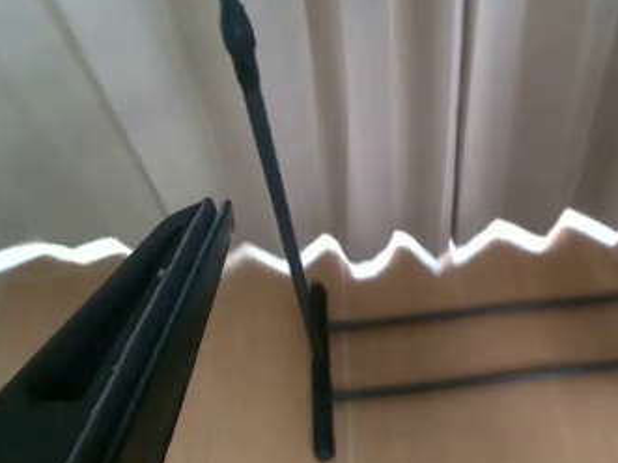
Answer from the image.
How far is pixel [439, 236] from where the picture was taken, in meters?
1.371 m.
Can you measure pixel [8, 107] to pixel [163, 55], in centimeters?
That's roughly 32.8 cm.
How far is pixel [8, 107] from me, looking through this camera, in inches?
47.2 in, roughly.
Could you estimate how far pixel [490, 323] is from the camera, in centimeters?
134.1 cm from the camera.
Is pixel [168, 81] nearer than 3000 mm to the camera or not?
Yes
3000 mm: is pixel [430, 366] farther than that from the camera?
No
